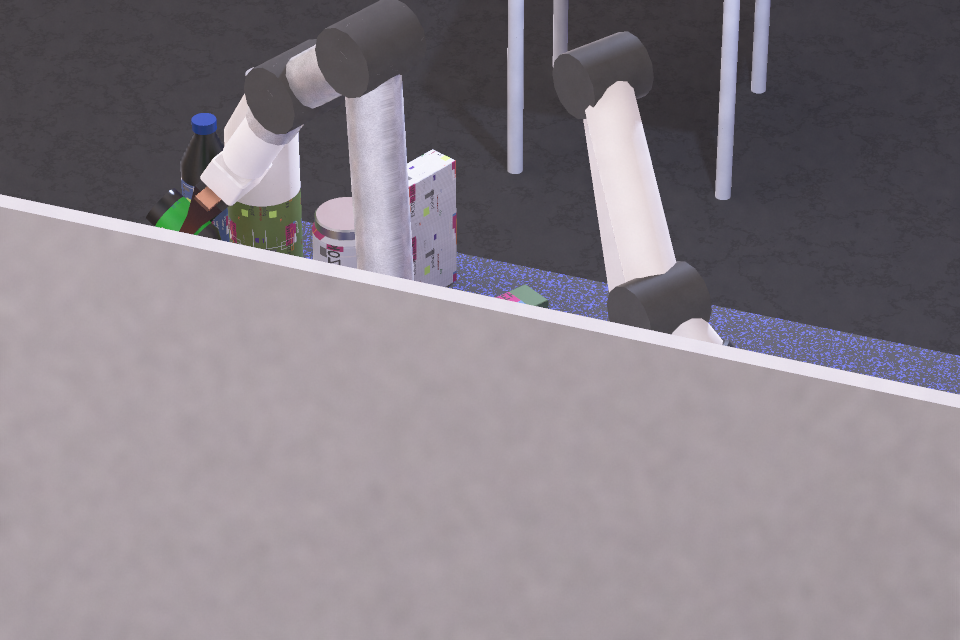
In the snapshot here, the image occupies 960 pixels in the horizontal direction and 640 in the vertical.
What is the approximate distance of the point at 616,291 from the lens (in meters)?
3.438

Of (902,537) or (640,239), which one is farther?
(640,239)

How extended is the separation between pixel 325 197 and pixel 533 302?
6.582ft

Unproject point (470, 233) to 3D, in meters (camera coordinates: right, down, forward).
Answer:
(-0.017, -0.152, 5.887)

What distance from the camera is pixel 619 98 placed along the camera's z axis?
3.525m

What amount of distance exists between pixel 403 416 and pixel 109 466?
1.178 ft

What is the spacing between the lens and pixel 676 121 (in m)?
6.196

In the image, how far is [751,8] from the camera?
654.3cm

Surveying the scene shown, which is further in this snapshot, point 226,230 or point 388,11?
point 226,230

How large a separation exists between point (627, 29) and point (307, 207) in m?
0.865

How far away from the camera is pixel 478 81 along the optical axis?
6316 millimetres

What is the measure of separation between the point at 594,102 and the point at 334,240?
534 mm

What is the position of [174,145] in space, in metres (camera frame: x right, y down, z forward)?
(-0.558, -0.318, 6.130)

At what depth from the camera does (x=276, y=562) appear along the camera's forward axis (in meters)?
3.443

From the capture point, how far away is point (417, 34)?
3.561 meters

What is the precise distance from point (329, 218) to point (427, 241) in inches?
5.48

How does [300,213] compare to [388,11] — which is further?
[300,213]

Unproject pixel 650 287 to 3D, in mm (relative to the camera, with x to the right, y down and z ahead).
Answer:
(174, -33, 3421)

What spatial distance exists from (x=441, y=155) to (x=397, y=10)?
0.485 metres

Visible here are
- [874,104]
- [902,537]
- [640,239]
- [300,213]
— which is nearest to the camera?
[902,537]

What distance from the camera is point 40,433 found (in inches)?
136.36

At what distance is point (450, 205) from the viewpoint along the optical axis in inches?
159.22

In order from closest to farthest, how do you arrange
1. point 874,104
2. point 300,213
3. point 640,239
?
point 640,239 → point 300,213 → point 874,104
